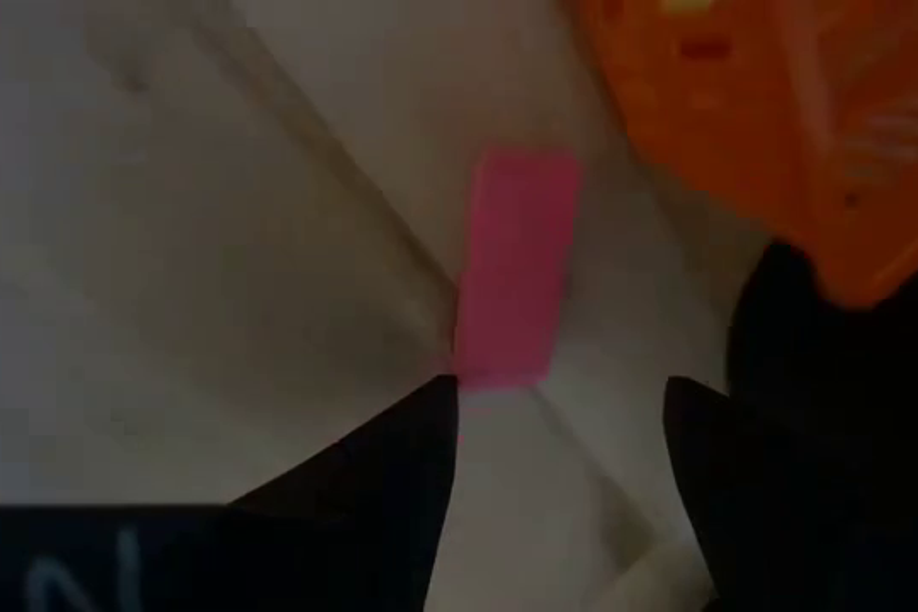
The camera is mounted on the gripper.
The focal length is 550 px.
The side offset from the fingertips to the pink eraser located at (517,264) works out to 1.1 centimeters to the left.
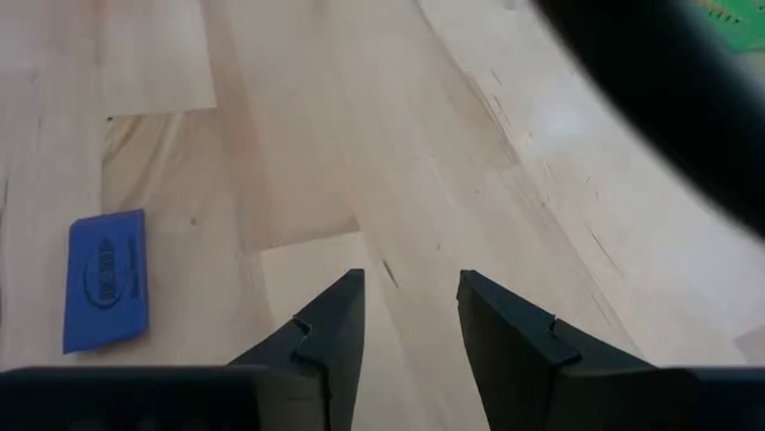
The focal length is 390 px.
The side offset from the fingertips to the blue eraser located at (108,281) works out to 9.7 centimeters to the left.
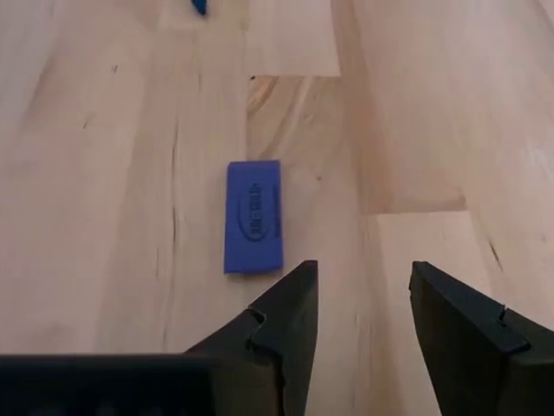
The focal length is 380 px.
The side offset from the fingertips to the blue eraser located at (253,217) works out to 4.0 centimeters to the left.
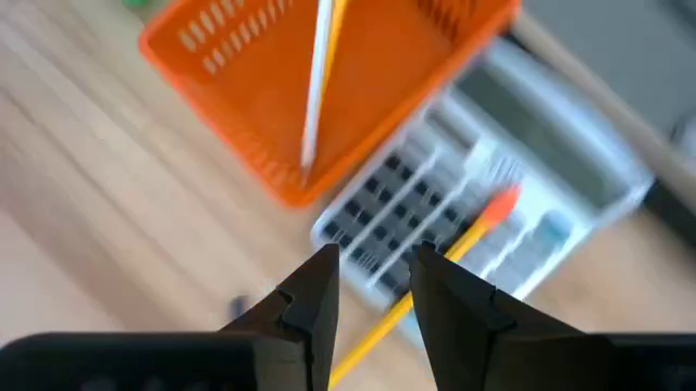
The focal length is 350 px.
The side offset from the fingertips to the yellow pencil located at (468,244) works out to 5.7 centimeters to the right.
